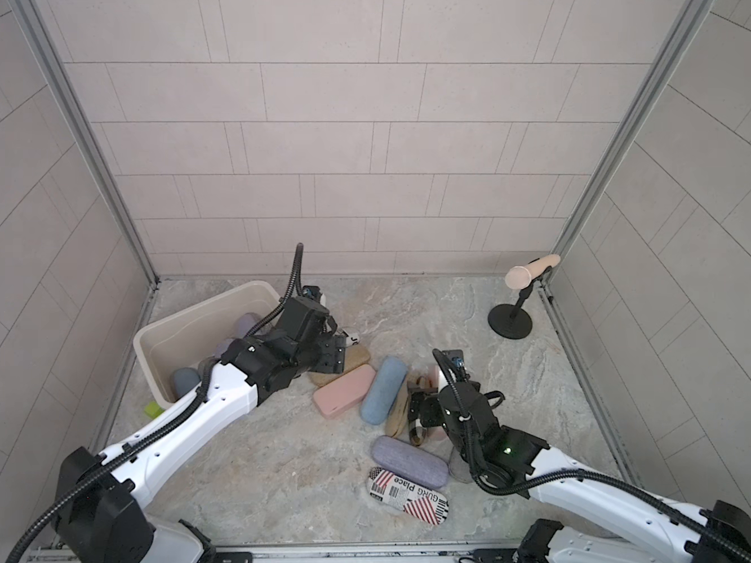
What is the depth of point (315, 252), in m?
1.210
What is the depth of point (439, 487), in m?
0.827
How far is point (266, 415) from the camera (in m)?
0.943
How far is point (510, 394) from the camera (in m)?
0.981
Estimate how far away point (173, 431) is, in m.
0.454
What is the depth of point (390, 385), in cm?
92.7
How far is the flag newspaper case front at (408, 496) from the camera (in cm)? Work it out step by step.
Physical size ≈ 16.3 cm
Edges: (368, 476), (447, 515)
Size in the image = √((447 - 368)² + (515 - 476)²) = 88 px
Focal length ≈ 420 px
Depth = focal length × physical size / size in the image = 420 × 16.3 / 88 = 77.8 cm
